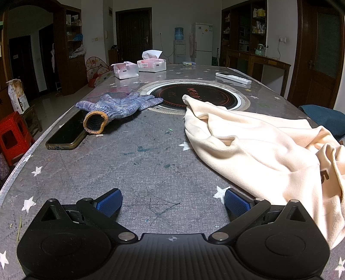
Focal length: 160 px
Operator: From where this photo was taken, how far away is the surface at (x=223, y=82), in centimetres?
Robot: approximately 53.6 cm
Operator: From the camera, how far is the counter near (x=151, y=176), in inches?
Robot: approximately 7.0 in
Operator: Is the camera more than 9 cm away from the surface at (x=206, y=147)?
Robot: yes
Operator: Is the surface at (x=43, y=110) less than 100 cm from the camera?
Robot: no
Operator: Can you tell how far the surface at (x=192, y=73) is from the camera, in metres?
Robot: approximately 0.636 m
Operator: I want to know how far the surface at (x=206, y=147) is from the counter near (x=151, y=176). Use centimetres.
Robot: approximately 7.1 cm
